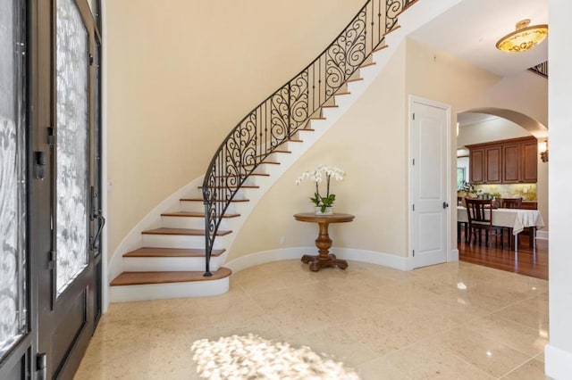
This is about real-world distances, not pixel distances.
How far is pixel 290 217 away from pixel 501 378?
3099 mm

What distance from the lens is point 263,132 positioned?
5.32 metres

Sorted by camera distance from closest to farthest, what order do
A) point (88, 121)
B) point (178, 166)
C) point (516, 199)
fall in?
1. point (88, 121)
2. point (178, 166)
3. point (516, 199)

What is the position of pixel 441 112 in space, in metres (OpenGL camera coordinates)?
(2.53, 1.25, -4.29)

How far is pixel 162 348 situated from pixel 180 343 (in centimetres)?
13

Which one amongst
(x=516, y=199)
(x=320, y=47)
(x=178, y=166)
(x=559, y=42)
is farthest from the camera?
(x=516, y=199)

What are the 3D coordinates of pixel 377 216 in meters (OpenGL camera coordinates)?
(1.45, -0.42, -4.20)

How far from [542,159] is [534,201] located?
1.20m

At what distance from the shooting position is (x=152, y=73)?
372 cm

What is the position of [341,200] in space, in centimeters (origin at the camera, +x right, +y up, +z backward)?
(95, -17, -450)

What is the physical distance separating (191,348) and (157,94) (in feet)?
11.0

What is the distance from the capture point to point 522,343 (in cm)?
203

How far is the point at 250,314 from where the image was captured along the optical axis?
2.53m

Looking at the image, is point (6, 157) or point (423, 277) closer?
point (6, 157)

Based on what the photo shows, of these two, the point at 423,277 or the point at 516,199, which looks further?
the point at 516,199

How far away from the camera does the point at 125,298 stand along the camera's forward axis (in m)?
2.75

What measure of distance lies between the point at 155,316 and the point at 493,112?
682cm

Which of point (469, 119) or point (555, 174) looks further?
point (469, 119)

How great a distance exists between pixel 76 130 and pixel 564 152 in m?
3.21

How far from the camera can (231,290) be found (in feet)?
10.2

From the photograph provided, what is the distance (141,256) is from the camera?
121 inches

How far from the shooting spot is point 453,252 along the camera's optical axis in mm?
4371

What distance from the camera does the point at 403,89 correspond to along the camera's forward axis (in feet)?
12.8
